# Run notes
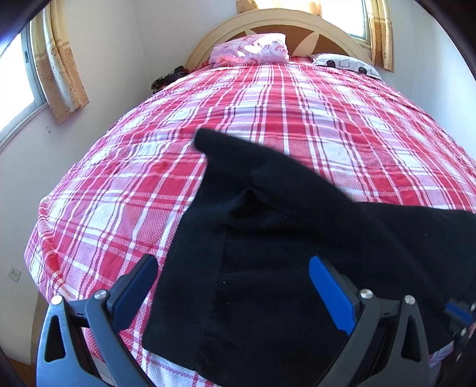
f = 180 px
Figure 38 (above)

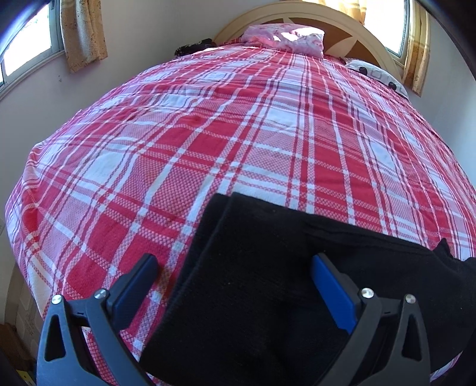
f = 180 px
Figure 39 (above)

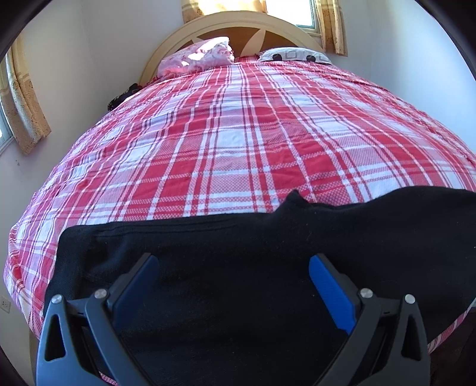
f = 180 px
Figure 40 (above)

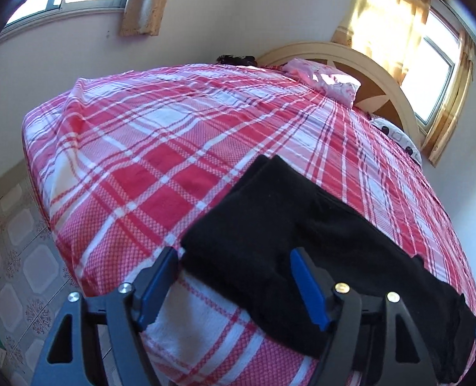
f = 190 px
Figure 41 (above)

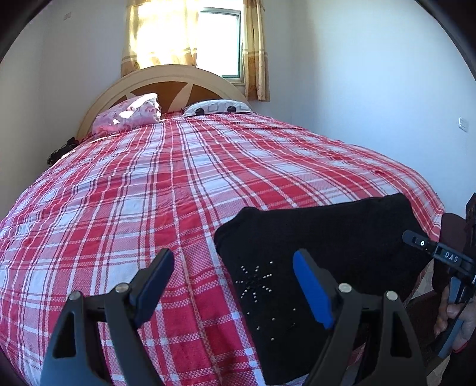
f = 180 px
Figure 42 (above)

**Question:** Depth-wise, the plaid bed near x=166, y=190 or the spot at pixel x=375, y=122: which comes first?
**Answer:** The plaid bed near x=166, y=190.

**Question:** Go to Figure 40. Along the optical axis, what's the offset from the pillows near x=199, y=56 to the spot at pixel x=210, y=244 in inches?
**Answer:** -30.8 in.

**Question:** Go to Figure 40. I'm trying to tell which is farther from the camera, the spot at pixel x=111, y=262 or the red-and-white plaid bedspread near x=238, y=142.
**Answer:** The red-and-white plaid bedspread near x=238, y=142.

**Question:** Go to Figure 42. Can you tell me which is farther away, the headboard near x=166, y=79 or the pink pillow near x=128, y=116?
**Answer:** The headboard.

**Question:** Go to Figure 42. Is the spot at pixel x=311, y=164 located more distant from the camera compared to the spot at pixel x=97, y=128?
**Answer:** No.

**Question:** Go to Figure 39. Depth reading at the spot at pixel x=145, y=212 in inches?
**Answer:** 5.1 in.

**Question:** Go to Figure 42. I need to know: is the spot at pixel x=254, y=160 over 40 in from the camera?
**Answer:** No.

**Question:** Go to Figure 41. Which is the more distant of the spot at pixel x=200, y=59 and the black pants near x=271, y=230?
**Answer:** The spot at pixel x=200, y=59.

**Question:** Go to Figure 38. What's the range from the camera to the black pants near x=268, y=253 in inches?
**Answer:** 5.9 in.

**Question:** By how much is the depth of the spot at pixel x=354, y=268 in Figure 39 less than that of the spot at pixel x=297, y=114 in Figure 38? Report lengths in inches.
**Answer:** 9.2 in.

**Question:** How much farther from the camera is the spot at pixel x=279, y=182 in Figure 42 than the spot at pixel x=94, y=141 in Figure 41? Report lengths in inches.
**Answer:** 6.0 in.

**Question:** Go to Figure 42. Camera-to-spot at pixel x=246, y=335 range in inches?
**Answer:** 5.2 in.

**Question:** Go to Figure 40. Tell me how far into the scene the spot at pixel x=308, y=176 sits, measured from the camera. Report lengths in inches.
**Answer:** 6.9 in.

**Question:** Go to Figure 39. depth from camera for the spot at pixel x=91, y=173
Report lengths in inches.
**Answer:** 6.0 in.

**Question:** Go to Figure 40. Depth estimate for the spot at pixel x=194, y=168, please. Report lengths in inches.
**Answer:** 8.7 in.

